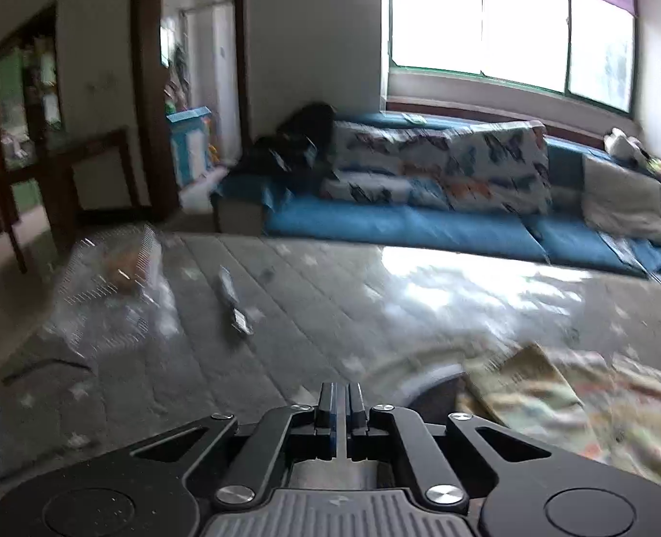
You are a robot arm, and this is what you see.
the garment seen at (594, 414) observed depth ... 24.3 centimeters
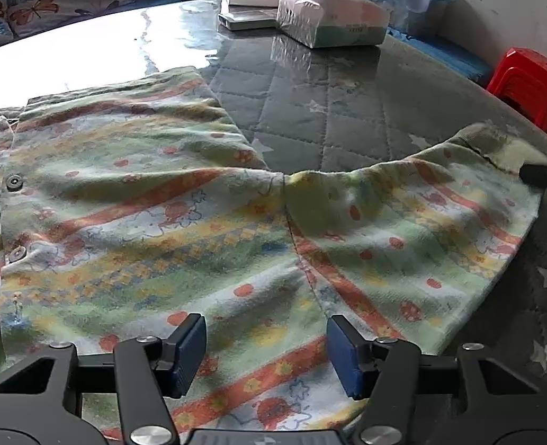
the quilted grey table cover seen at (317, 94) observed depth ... 35.5 centimeters
